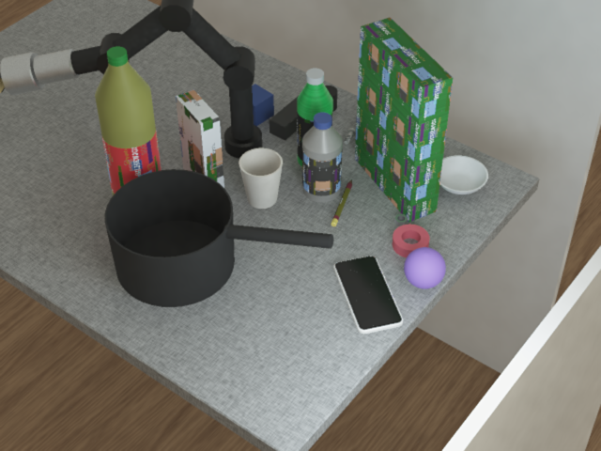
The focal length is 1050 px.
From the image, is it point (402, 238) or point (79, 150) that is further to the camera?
point (79, 150)

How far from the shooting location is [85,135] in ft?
6.387

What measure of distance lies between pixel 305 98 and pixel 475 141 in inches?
22.16

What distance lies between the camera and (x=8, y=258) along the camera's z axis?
1.725 metres

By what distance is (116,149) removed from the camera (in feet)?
5.541

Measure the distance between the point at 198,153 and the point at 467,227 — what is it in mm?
470

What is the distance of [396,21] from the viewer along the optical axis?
215.4cm

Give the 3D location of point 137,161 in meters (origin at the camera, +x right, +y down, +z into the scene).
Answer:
(-0.265, -0.105, 1.706)

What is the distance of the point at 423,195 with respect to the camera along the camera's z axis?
1.753m

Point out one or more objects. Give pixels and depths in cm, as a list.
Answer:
- cup (261, 176): 174.2 cm
- phone (367, 294): 165.7 cm

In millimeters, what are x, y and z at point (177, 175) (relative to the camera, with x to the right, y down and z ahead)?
(-200, -82, 1712)

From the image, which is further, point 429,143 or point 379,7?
point 379,7

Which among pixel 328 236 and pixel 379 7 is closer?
pixel 328 236

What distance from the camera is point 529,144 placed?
212.4 centimetres

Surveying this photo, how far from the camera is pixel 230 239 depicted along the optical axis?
1.644 metres

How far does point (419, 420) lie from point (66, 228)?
43.74 inches

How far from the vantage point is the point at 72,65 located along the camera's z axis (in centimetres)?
177.1

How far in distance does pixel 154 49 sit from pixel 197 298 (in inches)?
27.36
